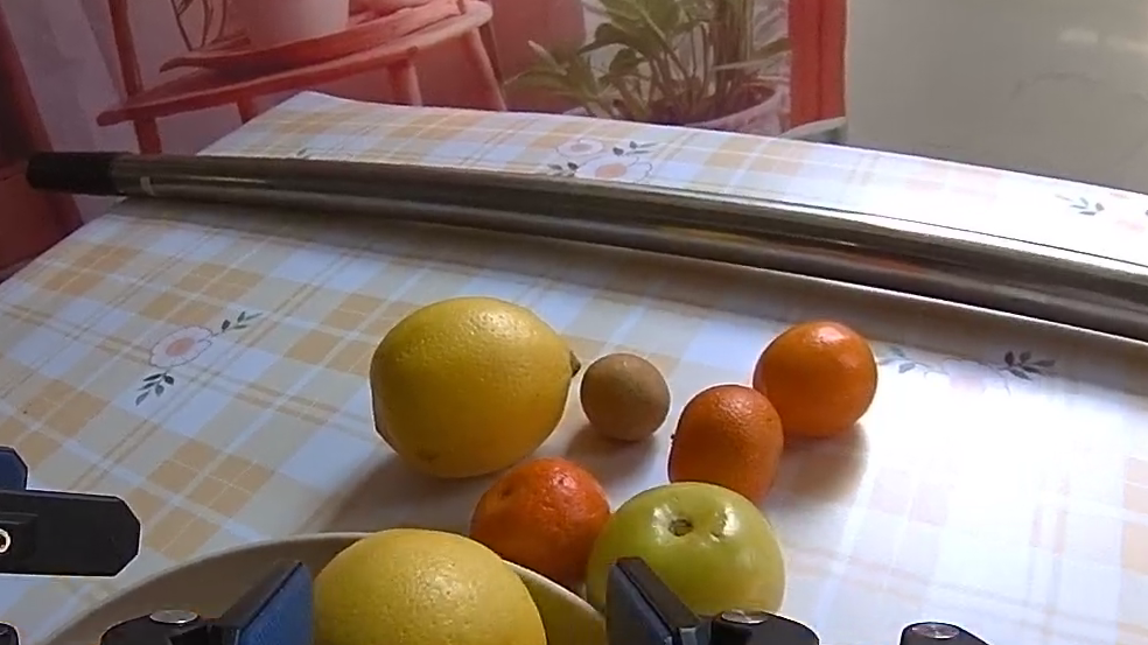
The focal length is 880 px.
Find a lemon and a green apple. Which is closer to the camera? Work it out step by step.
Lemon: at (470, 380), depth ≈ 25.1 cm
Green apple: at (709, 544), depth ≈ 18.8 cm
Depths: 18.8 < 25.1
Closer to the camera: green apple
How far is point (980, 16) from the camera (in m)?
1.06
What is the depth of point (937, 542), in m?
0.22
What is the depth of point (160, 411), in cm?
34.5
